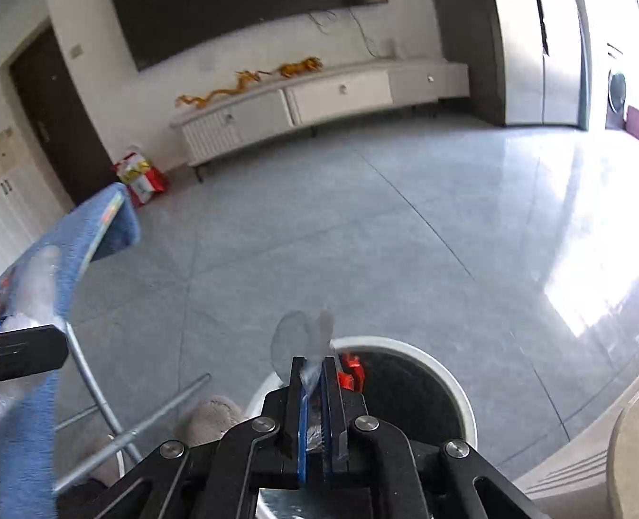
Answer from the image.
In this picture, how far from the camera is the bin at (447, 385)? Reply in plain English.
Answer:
Roughly 10.1 inches.
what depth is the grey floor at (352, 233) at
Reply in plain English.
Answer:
That's 35.1 inches.
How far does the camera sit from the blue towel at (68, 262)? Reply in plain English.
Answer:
It's 8.5 inches away.
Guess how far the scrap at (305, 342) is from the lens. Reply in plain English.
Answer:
Its depth is about 5.1 inches.
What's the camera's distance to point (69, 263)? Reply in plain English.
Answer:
I'd estimate 8.4 inches.
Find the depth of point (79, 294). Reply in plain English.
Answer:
I'd estimate 43.1 inches.
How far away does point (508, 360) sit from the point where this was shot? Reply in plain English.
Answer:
Approximately 19.0 inches.
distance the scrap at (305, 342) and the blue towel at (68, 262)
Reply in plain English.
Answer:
The distance is about 10.4 inches.
